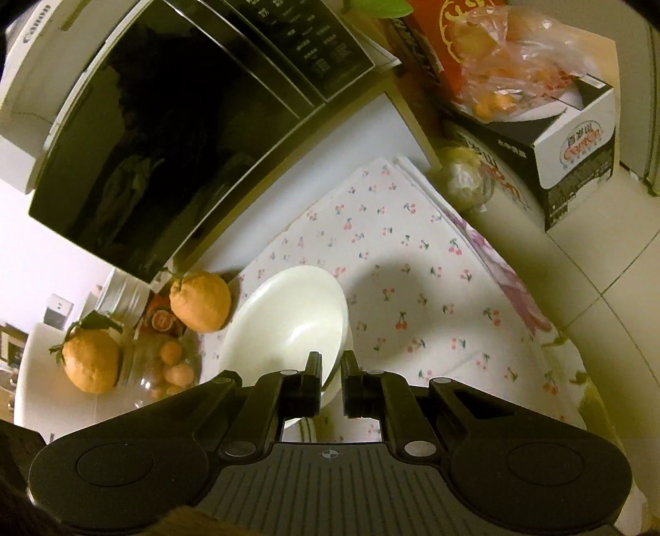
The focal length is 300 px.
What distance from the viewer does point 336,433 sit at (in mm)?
271

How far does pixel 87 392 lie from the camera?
349mm

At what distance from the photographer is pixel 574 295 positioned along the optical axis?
42.6cm

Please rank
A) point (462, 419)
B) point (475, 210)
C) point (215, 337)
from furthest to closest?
point (475, 210)
point (215, 337)
point (462, 419)

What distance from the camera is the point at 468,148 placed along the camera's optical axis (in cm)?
55.9

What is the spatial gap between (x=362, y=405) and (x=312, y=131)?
1.227ft

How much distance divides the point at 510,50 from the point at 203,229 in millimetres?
557

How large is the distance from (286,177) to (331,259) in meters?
0.146

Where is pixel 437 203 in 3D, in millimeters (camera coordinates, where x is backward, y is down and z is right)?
(-321, -92, 119)

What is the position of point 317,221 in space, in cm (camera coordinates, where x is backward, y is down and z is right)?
(-42.2, -8.9, -1.8)

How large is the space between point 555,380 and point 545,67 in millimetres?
436

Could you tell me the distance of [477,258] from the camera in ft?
0.837

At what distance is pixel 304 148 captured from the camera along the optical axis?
1.277ft

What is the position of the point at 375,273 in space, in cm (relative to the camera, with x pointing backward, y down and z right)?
(-32.5, -1.3, 4.7)

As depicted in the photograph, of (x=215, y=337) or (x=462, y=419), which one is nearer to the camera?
(x=462, y=419)

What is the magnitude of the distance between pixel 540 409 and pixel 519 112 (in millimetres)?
433

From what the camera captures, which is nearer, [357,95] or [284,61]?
[284,61]

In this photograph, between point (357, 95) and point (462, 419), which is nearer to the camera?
point (462, 419)

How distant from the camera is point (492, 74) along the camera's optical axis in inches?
13.72

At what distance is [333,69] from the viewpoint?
27.9 centimetres

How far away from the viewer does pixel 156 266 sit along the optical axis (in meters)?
0.398

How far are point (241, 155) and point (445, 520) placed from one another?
369 mm

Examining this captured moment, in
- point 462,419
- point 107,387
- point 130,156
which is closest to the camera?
point 462,419
